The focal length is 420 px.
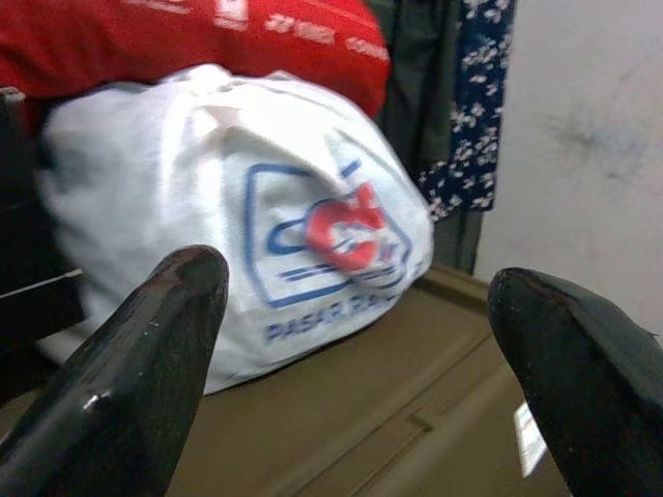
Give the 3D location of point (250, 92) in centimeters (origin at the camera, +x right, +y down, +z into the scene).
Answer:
(-5.9, -11.0, 29.6)

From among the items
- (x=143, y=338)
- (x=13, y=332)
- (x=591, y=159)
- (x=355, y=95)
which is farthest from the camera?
(x=591, y=159)

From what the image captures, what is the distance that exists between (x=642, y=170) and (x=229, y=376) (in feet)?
4.12

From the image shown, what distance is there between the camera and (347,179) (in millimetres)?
319

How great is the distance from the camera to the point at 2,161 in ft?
0.62

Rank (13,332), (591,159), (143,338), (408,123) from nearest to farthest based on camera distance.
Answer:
(143,338)
(13,332)
(408,123)
(591,159)

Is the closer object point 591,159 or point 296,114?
point 296,114

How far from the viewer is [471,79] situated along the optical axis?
3.364 feet

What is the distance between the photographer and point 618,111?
111.2cm

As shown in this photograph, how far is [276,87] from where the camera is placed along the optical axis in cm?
34.7

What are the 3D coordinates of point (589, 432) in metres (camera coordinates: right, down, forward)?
(0.041, 0.029, 0.067)

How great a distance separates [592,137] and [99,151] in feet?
4.21

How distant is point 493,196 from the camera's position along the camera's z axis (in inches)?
45.90

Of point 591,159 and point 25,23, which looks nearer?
point 25,23

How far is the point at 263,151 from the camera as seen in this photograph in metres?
0.27

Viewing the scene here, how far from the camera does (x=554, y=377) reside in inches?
2.97

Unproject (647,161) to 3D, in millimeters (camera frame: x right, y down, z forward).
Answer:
(829, -230, 1099)

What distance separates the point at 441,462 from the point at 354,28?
0.37 meters

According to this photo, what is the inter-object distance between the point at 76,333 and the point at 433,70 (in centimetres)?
76.8

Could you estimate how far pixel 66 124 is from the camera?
11.03 inches

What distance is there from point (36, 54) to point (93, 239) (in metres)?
0.12

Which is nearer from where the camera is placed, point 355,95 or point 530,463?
point 530,463

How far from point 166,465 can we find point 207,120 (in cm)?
22.9
